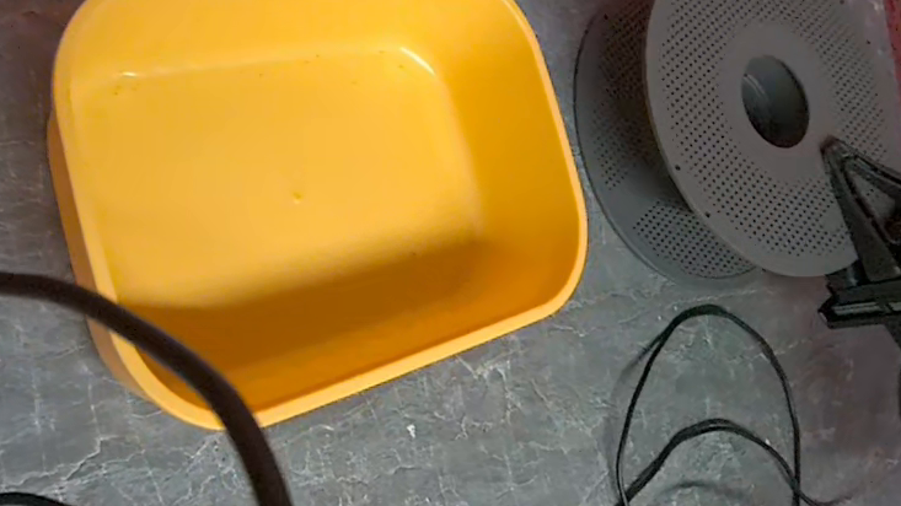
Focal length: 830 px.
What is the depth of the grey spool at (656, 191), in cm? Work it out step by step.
Actual size ≈ 17.5 cm
Endpoints: (591, 22), (692, 285)
Size in the image = √((692 - 591)² + (285 - 22)²) = 282 px
Depth = focal length · actual size / size in the image = 830 · 17.5 / 282 = 51.5 cm
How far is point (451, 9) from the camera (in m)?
0.42
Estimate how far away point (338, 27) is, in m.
0.41
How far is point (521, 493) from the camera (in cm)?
43.8
